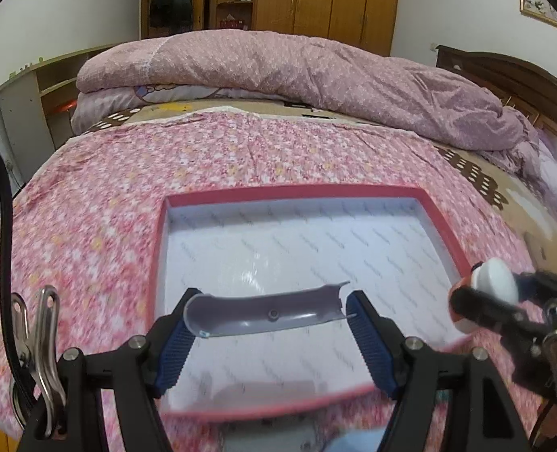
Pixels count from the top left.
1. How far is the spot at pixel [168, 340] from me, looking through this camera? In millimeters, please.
76
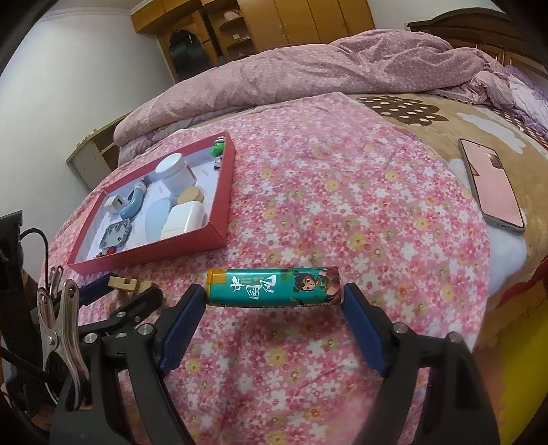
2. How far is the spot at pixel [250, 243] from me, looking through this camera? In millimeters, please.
179
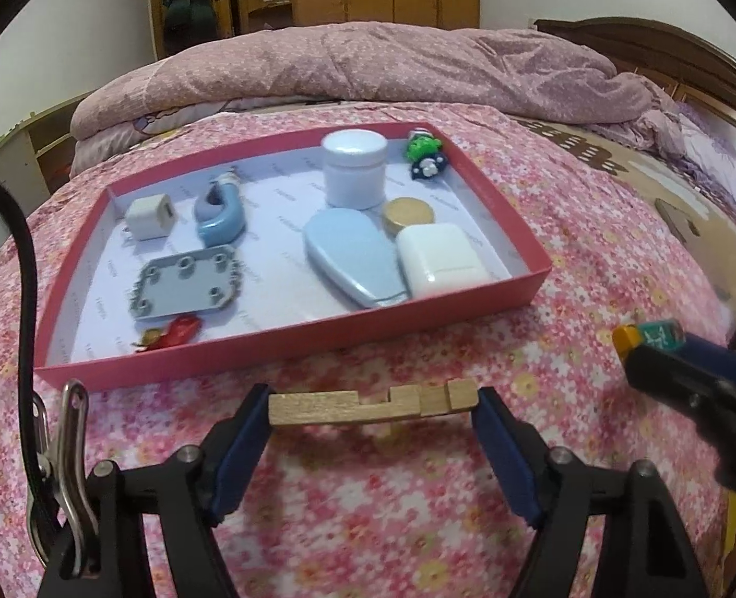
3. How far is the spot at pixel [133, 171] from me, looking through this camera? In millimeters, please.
333
